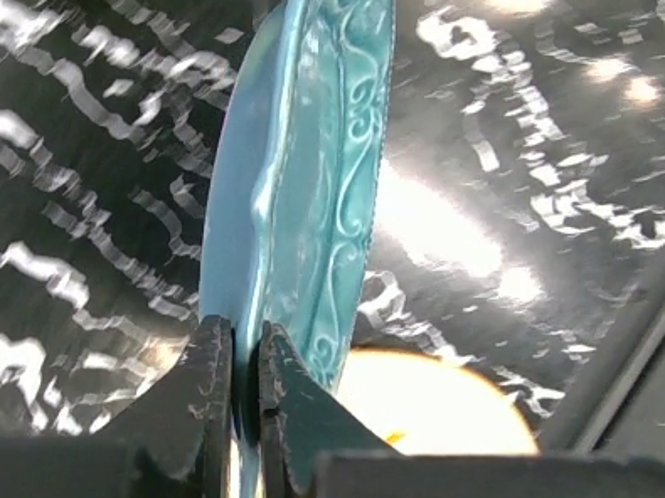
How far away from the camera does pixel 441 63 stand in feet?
1.302

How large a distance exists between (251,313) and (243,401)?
17 millimetres

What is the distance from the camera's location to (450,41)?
1.303ft

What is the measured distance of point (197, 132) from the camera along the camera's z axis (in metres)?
0.368

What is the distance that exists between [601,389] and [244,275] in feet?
1.209

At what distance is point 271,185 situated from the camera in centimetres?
12.2

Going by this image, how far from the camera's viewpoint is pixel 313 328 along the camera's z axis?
0.173 m

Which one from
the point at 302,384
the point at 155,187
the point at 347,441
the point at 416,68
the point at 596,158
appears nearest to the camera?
the point at 347,441

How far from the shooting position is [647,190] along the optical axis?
42.9 centimetres

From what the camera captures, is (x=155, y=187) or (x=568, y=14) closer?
(x=155, y=187)

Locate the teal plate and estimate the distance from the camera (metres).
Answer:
(308,164), 0.146 metres

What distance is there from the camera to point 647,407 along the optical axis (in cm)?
43.6

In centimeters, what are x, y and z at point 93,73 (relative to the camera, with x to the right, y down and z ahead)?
(-13.3, -9.8, 35.4)

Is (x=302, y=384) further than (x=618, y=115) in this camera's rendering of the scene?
No

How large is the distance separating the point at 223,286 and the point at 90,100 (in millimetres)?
266

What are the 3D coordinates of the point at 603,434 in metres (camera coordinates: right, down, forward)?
(0.171, 0.119, 0.435)

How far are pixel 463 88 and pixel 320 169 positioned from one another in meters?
0.272

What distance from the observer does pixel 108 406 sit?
365mm
